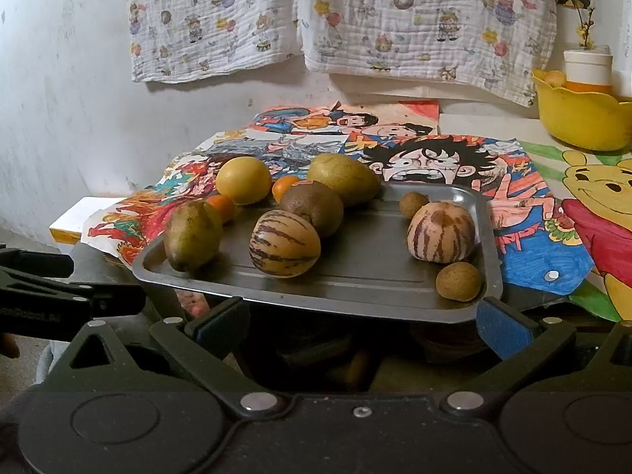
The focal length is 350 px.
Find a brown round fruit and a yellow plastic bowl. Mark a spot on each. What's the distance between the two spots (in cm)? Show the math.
Brown round fruit: pixel (459, 282), depth ≈ 21.7 cm
Yellow plastic bowl: pixel (590, 120), depth ≈ 41.9 cm
Gap across the image ≈ 31.9 cm
Depth gap = 41.9 - 21.7 = 20.2 cm
Straight-line distance = √(gap across the image² + depth gap²) = √(31.9² + 20.2²) = 37.8 cm
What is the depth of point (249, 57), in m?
0.65
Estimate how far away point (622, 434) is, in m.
0.04
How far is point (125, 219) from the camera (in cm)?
34.7
